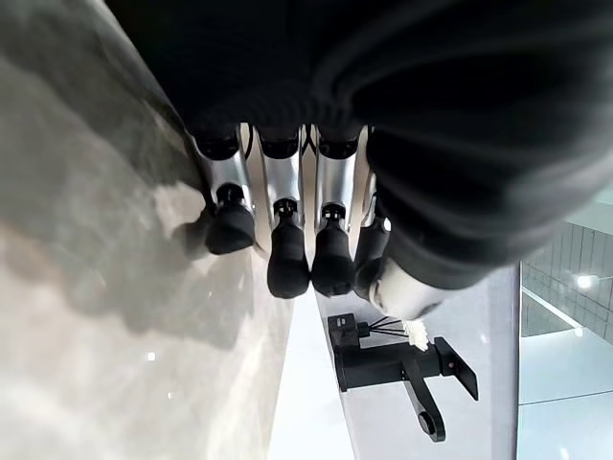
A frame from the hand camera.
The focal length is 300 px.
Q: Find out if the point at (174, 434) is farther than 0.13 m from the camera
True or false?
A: False.
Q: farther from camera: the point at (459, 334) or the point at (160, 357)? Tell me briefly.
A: Probably the point at (459, 334).
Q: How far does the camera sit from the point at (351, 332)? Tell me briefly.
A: Roughly 0.455 m.
